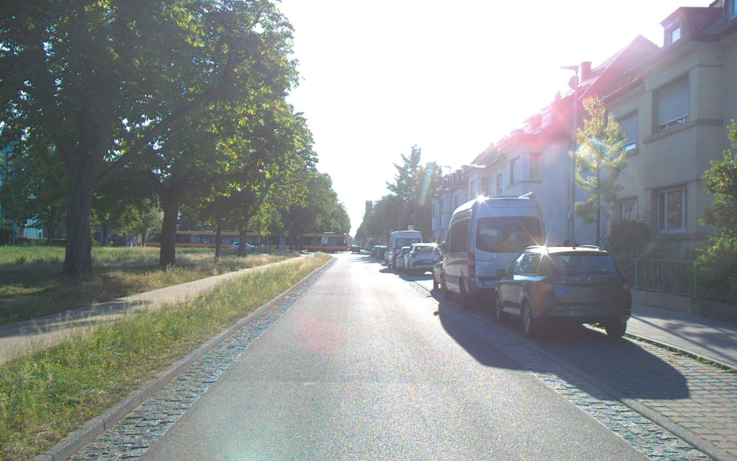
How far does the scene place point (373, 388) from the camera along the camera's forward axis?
730cm

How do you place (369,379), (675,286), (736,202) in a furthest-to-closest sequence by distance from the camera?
(675,286)
(736,202)
(369,379)

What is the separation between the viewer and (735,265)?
45.4 feet

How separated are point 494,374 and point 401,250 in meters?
34.0

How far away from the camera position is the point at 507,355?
982 cm

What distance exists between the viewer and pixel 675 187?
21.6 meters

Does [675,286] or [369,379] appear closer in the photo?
[369,379]

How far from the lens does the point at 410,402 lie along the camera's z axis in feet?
21.7

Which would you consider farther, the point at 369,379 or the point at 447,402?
the point at 369,379

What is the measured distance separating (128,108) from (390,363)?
13.1m

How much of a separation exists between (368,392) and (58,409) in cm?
294

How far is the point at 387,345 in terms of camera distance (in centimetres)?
1034

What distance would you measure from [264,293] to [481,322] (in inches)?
263

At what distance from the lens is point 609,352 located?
10.1m

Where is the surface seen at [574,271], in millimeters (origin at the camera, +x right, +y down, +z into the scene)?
(3291, 624, 11286)

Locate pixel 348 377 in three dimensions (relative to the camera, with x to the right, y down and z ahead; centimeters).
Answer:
(-22, 157, 787)

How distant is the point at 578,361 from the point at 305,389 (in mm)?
4053

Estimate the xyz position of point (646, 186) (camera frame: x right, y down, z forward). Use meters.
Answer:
(9.09, -1.38, 23.22)

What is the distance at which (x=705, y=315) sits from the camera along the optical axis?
47.1ft

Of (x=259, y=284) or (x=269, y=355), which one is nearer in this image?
(x=269, y=355)

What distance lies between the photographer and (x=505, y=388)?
24.5 ft

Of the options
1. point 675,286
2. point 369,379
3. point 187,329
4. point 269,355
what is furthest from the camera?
point 675,286

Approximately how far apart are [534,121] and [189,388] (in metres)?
40.5
